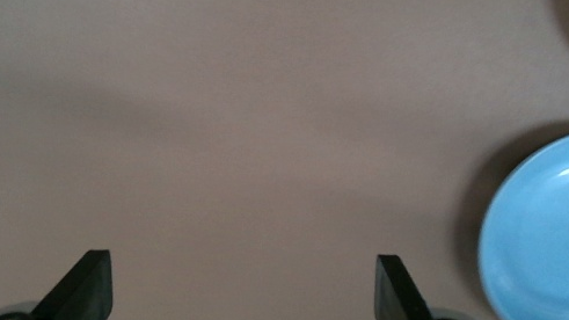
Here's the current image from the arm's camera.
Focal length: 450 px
Question: What is the depth gap between the gripper fingertips and the plate at (559, 256), along the approach direction only? Give it in meters. Round it. Just the number.
Answer: 0.22

Question: The plate at (559, 256): left or right of the hand?
Answer: right

